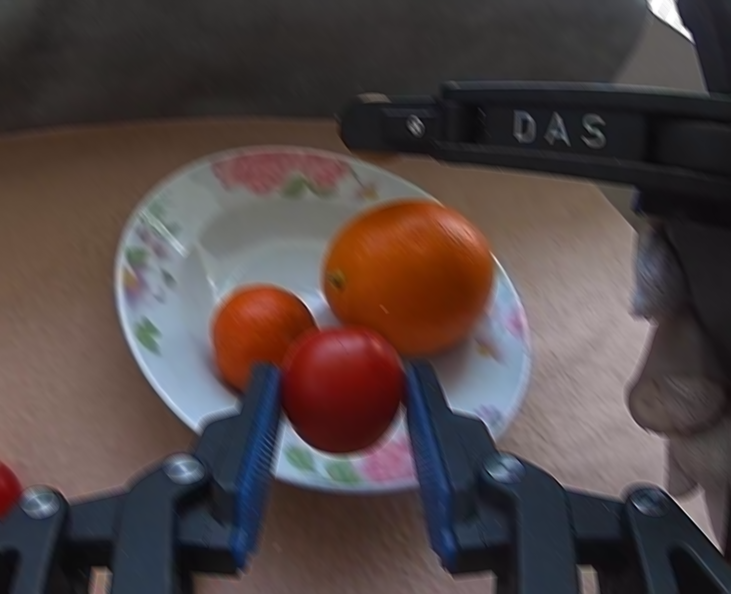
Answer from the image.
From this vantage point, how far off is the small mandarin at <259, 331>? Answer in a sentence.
Along the camera's viewing axis, the small mandarin at <259, 331> is 16.1 centimeters out.

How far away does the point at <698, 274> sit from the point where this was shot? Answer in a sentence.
The point at <698, 274> lies at roughly 10.8 centimeters from the camera.

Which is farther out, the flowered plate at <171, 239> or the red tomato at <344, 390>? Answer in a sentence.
Given the flowered plate at <171, 239> and the red tomato at <344, 390>, the farther one from the lens is the flowered plate.

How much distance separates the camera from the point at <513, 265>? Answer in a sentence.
The camera sees the point at <513, 265> at a depth of 29.7 centimeters.

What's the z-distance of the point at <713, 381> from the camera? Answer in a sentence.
The camera depth at the point at <713, 381> is 10.8 centimeters.

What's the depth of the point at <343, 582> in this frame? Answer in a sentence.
The camera depth at the point at <343, 582> is 14.7 centimeters.

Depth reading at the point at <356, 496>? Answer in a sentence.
The z-distance from the camera to the point at <356, 496> is 17.1 centimeters.

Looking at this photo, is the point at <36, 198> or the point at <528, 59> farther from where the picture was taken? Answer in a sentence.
Of the point at <36, 198> and the point at <528, 59>, the one sitting further away is the point at <528, 59>.

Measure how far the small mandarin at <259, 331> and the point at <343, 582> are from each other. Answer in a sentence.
The straight-line distance between the small mandarin at <259, 331> and the point at <343, 582> is 9.2 centimeters.

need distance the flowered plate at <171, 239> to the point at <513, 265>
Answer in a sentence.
The flowered plate at <171, 239> and the point at <513, 265> sit about 20.3 centimeters from each other.

